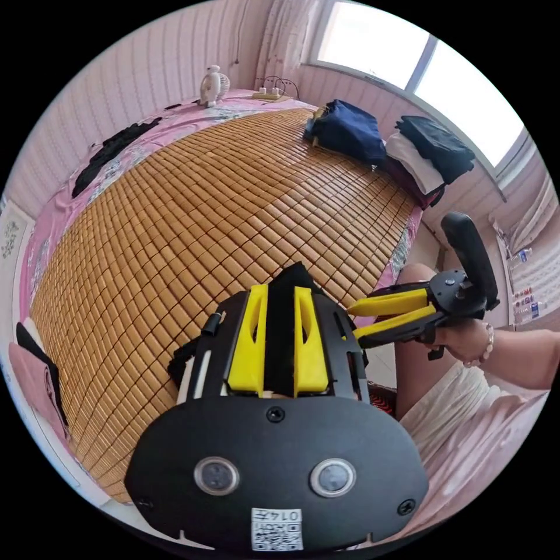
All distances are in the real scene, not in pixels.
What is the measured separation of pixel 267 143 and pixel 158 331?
0.81 meters

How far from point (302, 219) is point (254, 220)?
0.438ft

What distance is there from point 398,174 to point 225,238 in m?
0.80

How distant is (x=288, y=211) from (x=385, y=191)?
488mm

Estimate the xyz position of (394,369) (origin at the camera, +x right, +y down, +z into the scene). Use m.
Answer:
(0.887, 0.658, 1.012)

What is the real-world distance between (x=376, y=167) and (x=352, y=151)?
0.18 metres

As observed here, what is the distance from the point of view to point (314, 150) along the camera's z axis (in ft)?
1.92

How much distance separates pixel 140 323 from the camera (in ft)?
0.97

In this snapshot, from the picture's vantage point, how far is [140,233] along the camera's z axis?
14.52 inches

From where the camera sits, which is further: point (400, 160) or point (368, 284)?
point (400, 160)

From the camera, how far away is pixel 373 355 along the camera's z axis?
3.388ft

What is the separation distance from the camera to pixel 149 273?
1.110 ft

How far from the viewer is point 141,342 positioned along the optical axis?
283 millimetres

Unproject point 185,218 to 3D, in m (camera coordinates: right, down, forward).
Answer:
(-0.275, -0.193, 0.404)

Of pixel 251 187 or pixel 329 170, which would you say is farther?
pixel 329 170

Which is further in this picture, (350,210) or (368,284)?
(350,210)

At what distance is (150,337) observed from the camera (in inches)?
11.45

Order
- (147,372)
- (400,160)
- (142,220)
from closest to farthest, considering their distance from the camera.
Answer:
(147,372) < (142,220) < (400,160)

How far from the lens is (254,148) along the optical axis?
544 mm

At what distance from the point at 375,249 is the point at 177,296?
55.0 centimetres

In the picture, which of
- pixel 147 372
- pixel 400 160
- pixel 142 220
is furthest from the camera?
pixel 400 160

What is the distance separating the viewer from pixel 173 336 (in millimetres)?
301

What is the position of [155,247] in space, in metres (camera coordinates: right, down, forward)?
(-0.343, -0.104, 0.363)
